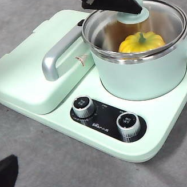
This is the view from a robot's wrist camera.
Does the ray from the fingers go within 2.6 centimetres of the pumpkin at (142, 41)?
No
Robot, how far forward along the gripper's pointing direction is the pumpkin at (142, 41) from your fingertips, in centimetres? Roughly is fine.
About 33 centimetres
